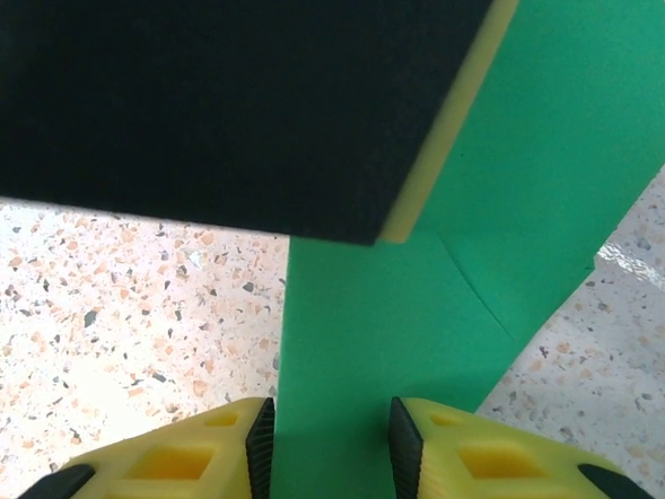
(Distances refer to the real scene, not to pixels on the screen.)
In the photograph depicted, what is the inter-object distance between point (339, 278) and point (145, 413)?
0.067 m

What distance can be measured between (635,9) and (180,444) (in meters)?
0.159

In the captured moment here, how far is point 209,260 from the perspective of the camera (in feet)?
0.428

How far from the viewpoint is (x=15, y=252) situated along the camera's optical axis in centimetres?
13.7

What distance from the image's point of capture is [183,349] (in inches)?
4.89

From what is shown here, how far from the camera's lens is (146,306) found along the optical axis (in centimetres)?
12.9

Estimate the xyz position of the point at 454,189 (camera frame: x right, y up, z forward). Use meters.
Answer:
(0.033, 0.016, 0.121)

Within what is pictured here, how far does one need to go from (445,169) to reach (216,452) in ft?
0.297

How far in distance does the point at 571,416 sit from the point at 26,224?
0.169m

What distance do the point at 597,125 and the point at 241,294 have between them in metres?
0.111

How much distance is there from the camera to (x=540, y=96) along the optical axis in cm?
12.4

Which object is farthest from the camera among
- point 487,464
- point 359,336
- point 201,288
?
point 201,288

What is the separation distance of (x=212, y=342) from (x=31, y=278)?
6.3 cm

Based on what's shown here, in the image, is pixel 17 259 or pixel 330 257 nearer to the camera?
pixel 330 257

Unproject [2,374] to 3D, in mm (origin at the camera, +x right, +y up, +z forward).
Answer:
(-97, -37, 127)

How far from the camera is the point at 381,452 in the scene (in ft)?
0.350

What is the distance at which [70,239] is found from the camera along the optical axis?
0.137m

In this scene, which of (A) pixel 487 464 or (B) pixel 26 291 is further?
(B) pixel 26 291

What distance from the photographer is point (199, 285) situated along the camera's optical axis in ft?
0.422

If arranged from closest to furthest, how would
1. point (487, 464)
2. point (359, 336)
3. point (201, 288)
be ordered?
point (487, 464)
point (359, 336)
point (201, 288)

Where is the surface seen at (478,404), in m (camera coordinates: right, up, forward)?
(0.037, -0.040, 0.113)

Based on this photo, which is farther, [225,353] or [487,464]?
[225,353]

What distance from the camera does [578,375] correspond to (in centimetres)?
11.3
